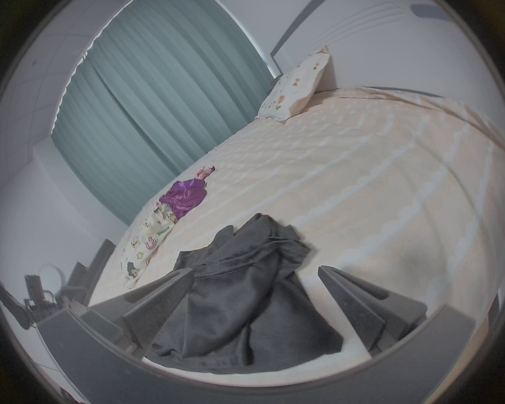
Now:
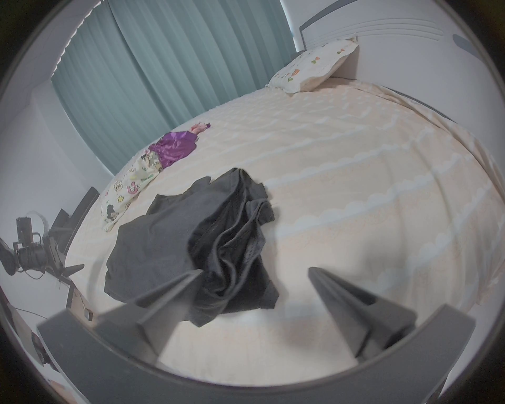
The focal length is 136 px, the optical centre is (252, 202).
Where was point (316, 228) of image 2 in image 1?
[359, 261]
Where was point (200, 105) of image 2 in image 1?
[199, 148]
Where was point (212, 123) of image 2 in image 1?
[216, 166]
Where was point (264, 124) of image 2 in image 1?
[269, 159]
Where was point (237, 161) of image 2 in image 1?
[255, 203]
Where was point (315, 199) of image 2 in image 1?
[349, 230]
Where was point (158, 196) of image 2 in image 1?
[181, 252]
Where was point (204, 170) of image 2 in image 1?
[222, 217]
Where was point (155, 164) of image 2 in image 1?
[169, 216]
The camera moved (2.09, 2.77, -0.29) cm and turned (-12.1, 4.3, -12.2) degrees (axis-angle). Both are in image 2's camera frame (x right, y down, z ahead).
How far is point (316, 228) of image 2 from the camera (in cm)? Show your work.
Match in image 1: (359, 261)
Lens distortion: too large to triangulate
Depth: about 12.8 cm
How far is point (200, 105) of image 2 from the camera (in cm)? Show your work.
Match in image 1: (199, 148)
Lens distortion: too large to triangulate
Depth: about 127.4 cm
